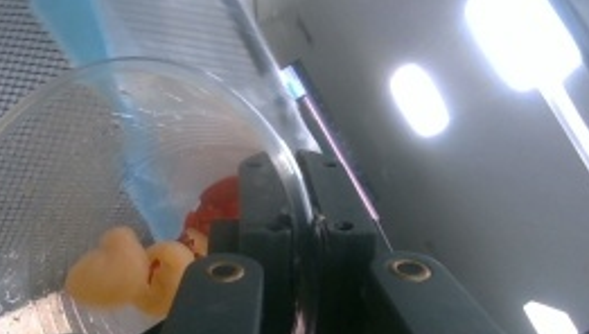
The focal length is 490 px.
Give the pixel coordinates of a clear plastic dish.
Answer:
(102,226)

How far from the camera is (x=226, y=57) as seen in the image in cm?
19.7

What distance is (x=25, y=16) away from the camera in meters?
0.198

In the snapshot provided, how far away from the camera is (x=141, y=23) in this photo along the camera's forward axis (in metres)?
0.176

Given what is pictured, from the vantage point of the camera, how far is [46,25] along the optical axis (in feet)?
0.565

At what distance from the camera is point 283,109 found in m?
0.215

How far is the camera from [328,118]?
4233 mm

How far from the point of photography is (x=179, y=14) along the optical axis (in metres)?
0.183
